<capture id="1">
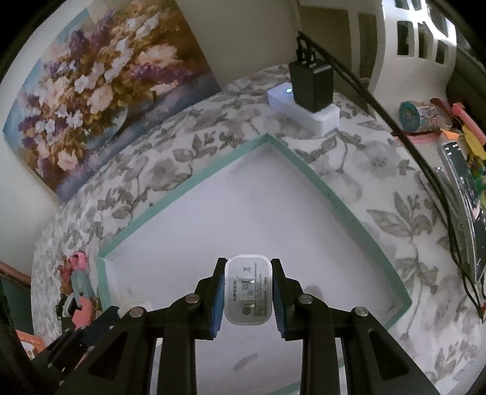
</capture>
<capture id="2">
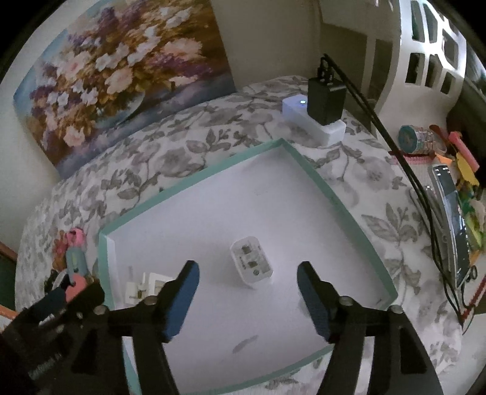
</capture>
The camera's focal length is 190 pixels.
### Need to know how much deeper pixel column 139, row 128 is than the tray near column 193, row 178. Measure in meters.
0.144 metres

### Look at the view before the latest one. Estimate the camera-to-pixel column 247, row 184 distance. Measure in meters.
0.212 metres

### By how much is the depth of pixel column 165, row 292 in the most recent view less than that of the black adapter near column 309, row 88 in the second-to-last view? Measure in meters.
0.097 metres

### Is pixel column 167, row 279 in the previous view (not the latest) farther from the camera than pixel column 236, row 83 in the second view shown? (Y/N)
N

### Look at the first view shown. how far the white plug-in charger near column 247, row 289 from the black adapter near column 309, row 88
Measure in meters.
0.216 metres

